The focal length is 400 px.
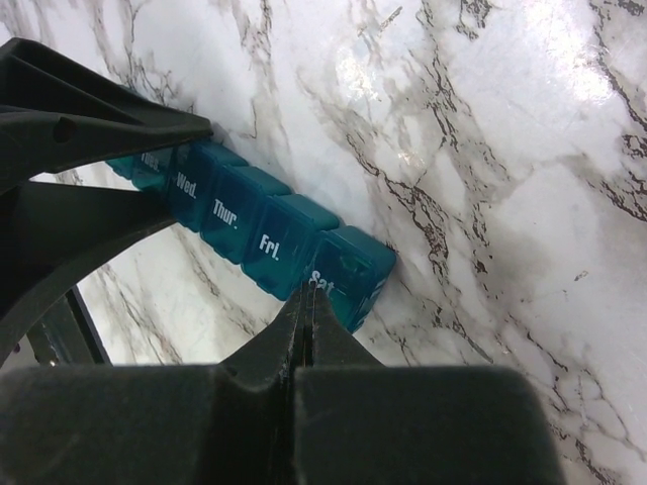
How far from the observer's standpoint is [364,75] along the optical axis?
15.1cm

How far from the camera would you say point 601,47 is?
11.0 cm

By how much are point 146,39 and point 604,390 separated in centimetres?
26.6

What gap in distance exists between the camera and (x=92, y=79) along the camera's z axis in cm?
16.6

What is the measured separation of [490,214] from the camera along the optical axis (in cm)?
13.7

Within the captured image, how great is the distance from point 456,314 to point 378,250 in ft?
0.13

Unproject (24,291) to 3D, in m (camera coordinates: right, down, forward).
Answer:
(-0.105, 0.016, 0.136)

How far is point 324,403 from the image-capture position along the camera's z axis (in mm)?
32

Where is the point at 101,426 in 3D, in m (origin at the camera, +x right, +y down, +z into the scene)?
(-0.018, 0.014, 0.031)

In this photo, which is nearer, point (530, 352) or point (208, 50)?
point (530, 352)

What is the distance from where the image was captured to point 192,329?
25.3 centimetres

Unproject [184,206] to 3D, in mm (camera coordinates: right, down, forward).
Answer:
(-68, -18, 190)

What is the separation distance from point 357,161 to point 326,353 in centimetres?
9.6

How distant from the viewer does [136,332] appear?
29.6cm

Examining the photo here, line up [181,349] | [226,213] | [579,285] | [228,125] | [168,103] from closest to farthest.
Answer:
[579,285] < [226,213] < [228,125] < [168,103] < [181,349]

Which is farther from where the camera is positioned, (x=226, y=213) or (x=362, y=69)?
(x=226, y=213)

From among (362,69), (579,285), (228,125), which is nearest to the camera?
(579,285)

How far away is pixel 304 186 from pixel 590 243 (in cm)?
11.1

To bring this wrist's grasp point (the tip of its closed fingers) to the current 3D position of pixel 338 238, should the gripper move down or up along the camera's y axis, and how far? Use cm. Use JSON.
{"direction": "up", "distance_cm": 2.2}

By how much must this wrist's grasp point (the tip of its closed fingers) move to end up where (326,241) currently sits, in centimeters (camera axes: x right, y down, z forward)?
(0.6, -2.1, 0.2)

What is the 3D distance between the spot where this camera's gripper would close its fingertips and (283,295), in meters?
0.02

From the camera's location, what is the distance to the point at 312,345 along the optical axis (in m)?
0.09

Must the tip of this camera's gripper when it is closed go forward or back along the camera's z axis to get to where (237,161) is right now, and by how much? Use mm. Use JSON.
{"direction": "forward", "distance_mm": 34}

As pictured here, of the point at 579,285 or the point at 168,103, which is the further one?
the point at 168,103

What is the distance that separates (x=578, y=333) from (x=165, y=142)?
0.564 feet

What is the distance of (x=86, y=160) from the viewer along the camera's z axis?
0.14 m

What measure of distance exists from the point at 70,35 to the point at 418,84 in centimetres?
24.8
